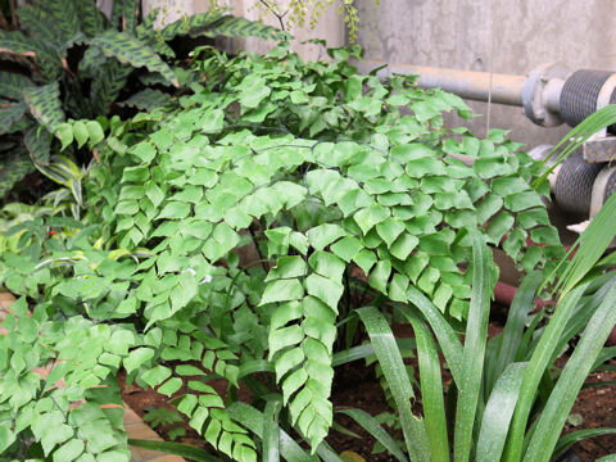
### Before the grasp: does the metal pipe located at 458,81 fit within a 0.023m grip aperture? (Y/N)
N

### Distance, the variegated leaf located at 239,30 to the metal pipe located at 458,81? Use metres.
0.57m

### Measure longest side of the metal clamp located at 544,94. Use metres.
0.12m

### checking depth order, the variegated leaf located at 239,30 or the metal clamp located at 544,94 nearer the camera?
the metal clamp

